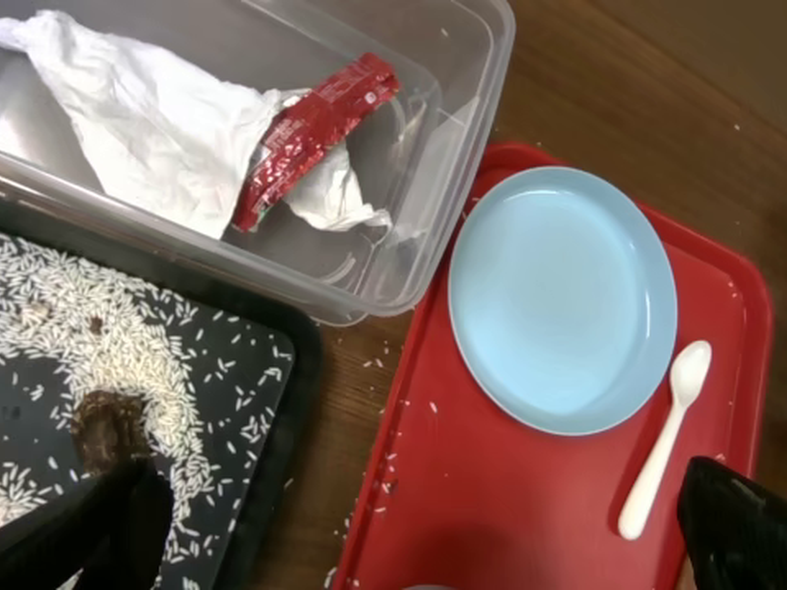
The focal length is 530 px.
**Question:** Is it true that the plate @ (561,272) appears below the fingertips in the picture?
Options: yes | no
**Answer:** no

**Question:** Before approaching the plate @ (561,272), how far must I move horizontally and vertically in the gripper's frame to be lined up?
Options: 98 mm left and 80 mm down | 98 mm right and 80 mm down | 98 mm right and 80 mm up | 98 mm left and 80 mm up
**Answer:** 98 mm right and 80 mm down

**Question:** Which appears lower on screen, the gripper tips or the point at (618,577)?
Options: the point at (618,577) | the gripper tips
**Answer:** the point at (618,577)

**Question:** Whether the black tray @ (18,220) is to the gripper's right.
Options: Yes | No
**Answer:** No

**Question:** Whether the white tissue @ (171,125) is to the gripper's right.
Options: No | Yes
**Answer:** No

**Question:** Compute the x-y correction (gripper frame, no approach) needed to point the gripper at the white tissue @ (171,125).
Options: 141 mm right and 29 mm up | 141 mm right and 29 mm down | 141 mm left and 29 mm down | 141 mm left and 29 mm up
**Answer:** 141 mm left and 29 mm up

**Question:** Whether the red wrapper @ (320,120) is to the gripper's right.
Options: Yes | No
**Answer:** No

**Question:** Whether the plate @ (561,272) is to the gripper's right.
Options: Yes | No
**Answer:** Yes

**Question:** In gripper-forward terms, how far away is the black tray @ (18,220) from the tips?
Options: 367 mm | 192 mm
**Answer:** 192 mm

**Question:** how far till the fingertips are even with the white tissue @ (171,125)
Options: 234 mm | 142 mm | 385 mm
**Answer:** 234 mm

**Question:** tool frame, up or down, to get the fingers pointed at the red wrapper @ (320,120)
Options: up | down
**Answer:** up

